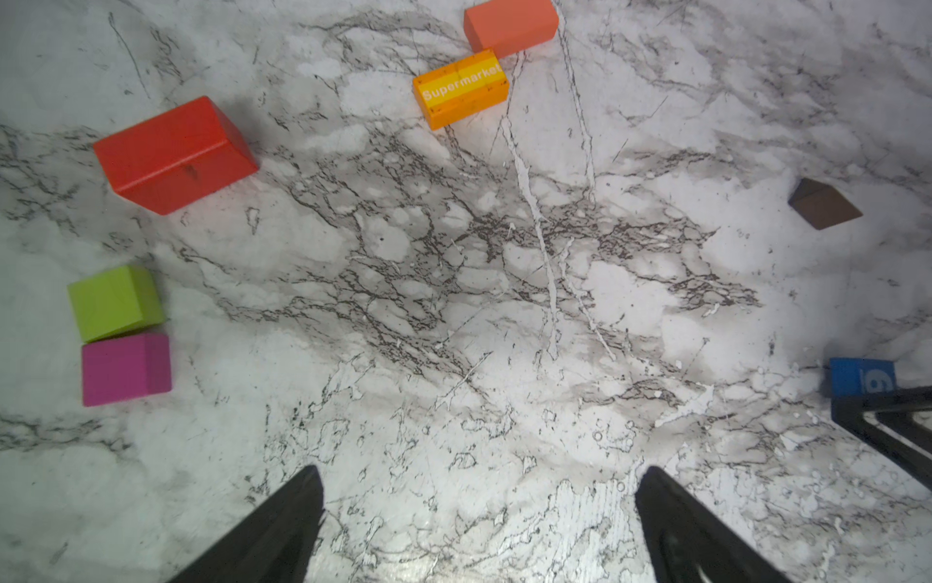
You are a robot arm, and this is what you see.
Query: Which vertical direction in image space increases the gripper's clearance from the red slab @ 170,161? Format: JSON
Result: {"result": "down"}
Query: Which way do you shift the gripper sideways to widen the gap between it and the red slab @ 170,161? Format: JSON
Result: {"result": "right"}
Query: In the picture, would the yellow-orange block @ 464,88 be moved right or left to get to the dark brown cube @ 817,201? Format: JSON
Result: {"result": "right"}
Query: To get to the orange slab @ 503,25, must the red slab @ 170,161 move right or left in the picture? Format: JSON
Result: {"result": "right"}
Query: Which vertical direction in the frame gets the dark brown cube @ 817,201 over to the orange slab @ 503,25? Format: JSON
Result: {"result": "up"}
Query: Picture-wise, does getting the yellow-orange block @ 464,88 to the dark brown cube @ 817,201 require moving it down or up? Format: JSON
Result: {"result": "down"}
